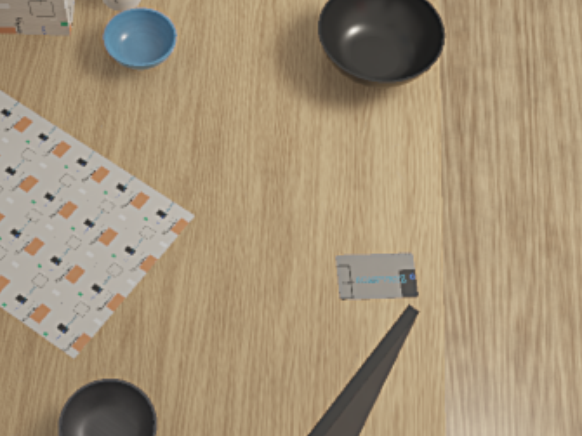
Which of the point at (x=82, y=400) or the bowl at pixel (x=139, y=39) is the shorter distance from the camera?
point at (x=82, y=400)
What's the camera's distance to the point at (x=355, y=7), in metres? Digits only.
1.225
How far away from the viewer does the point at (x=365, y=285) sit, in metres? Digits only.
1.071
